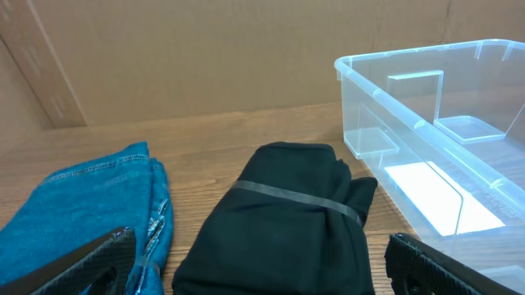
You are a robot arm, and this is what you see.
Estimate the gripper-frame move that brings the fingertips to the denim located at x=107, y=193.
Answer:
Left: 0.191 metres, down: 0.120 metres, forward: 0.195 metres
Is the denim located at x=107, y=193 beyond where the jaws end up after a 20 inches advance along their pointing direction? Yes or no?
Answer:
No
